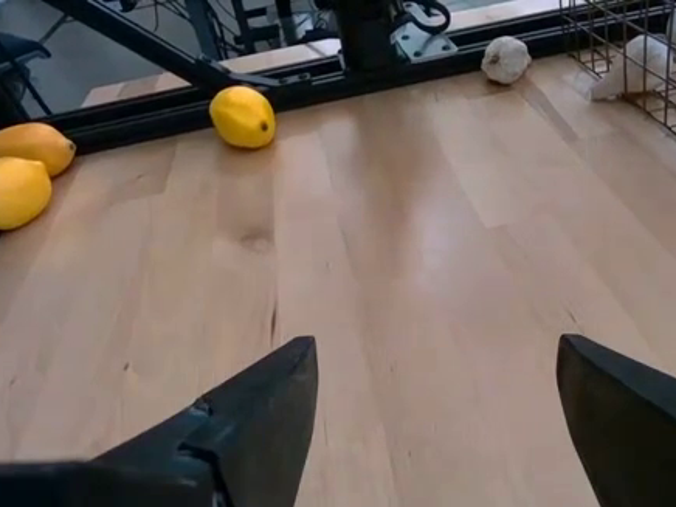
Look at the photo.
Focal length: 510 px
**Question:** If the camera photo were rotated 180 degrees, which side of the yellow fruit at [242, 115] would the lemon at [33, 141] appear on: left or right?
**Answer:** right

**Question:** Which of the lemon or the yellow fruit at [242, 115] could be slid left, as the camera sees it, without getting any closer to the other?
**Answer:** the lemon

